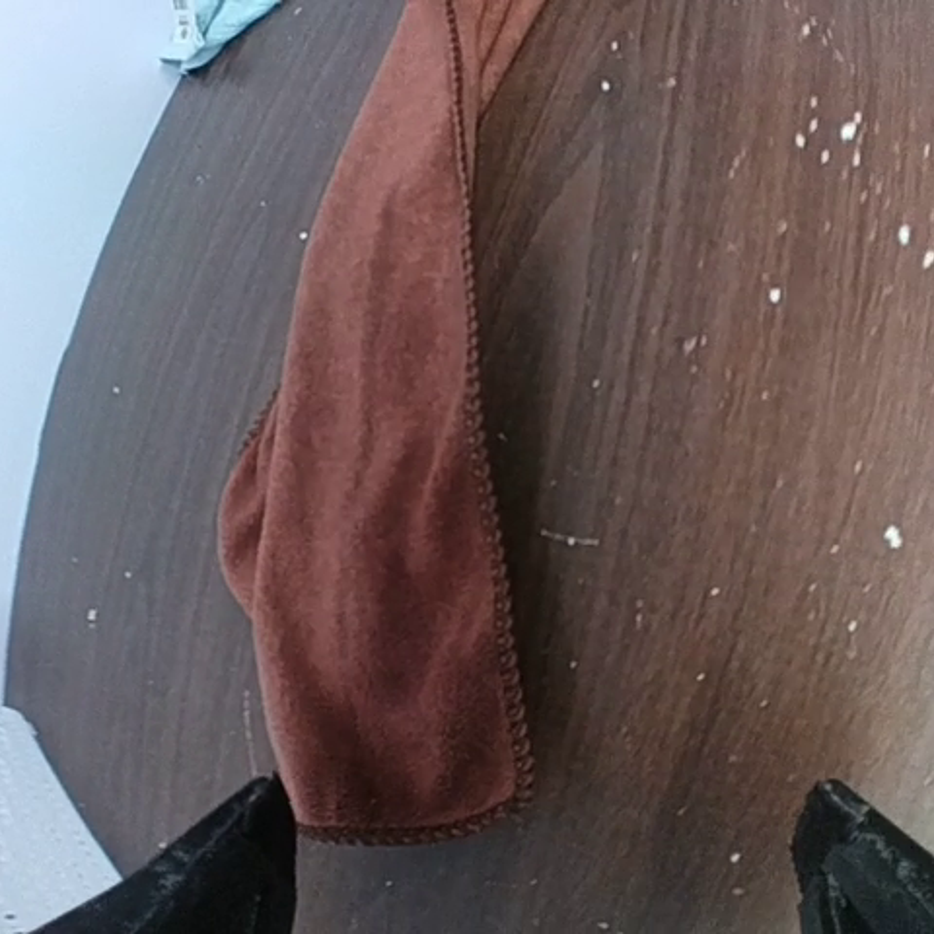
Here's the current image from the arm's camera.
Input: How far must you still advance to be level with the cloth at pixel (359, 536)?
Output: Around 10.8 centimeters
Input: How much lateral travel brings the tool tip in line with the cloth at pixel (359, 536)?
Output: Left: 5.7 centimeters
